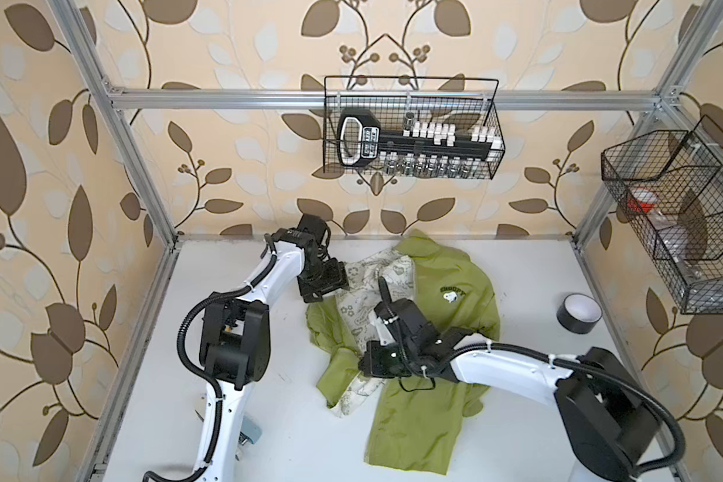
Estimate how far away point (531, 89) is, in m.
0.93
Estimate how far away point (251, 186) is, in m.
1.13
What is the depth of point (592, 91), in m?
0.94
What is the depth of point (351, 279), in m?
1.12
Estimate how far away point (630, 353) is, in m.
1.06
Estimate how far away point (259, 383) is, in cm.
67.5
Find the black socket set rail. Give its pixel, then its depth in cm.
(413, 148), 85.8 cm
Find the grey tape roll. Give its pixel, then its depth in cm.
(579, 313), 107.7 cm
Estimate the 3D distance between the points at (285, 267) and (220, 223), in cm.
58.6
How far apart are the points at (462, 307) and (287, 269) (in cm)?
43.9
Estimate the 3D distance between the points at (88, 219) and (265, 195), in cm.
41.6
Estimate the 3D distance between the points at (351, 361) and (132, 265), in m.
0.61
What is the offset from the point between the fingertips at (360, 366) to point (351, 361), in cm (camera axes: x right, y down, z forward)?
-1.8, -1.1, -0.2
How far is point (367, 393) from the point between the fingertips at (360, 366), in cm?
7.0
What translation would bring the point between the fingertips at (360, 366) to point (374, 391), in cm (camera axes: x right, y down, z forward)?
3.1, 6.1, 3.5
